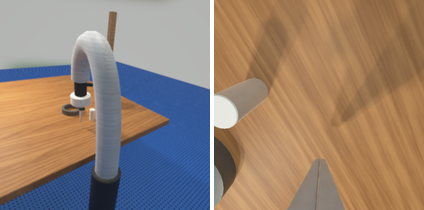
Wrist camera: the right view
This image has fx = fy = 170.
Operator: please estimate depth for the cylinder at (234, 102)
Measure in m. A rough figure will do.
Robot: The depth is 0.12 m.
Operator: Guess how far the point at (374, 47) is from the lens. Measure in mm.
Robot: The point at (374, 47) sits about 145 mm away.
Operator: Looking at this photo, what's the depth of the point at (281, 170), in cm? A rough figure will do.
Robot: 20 cm, roughly.
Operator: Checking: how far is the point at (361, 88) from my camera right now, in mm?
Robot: 159 mm.
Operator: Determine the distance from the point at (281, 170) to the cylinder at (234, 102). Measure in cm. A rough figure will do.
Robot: Best guess: 12 cm.
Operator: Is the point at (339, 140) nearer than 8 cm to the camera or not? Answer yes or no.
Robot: no
